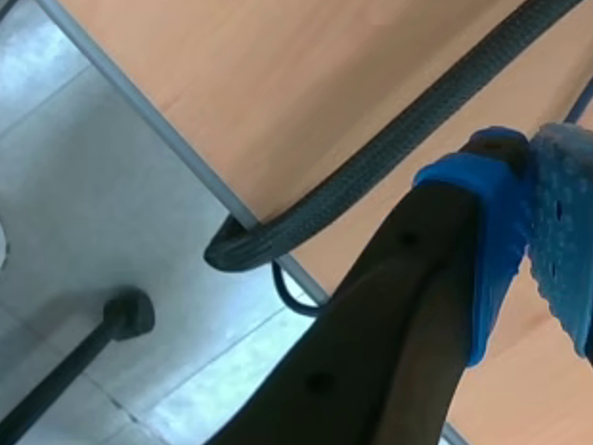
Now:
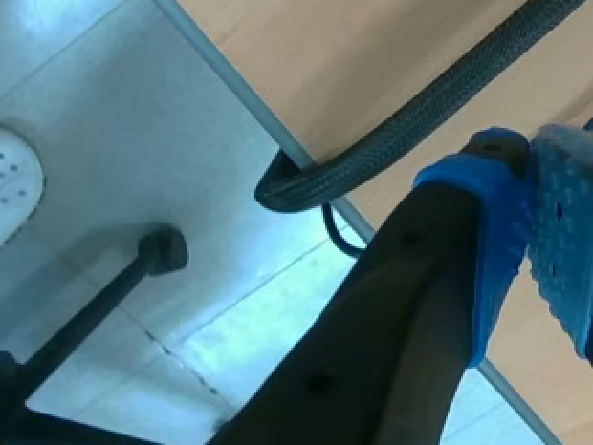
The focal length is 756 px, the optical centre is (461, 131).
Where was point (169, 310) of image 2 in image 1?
[135, 376]
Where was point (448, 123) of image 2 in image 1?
[388, 180]
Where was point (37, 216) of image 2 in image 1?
out of view
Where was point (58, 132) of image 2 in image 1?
[22, 198]
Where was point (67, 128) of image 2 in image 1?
[31, 193]
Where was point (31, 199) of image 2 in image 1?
out of view
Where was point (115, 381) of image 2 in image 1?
out of view
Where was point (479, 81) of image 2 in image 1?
[412, 140]
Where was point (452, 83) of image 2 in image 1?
[386, 143]
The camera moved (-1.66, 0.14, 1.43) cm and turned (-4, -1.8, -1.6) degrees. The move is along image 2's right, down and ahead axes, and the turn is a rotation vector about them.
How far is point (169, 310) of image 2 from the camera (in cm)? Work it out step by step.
Match in image 1: (135, 376)
Lens distortion: small
Corrected for the turn = (135, 376) rotated by (4, 1.8, 1.6) degrees = (163, 308)
Disparity in x = 163 − 169 = -6 px, too small to triangulate
Estimated depth ≈ 117.1 cm
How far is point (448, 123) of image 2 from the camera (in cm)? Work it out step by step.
Match in image 1: (388, 180)
Lens distortion: small
Corrected for the turn = (388, 180) rotated by (4, 1.8, 1.6) degrees = (411, 125)
Disparity in x = 411 − 448 = -37 px
Pixels from centre = 411 − 461 = -50 px
Depth = (focal length × move right − pixels from centre × move ahead) / disparity = (756 × (-1.66) − (-50) × 1.43) / (-37) = (-1254.96 − (-71.5)) / (-37) = -1183.46 / (-37) = 32.0 cm
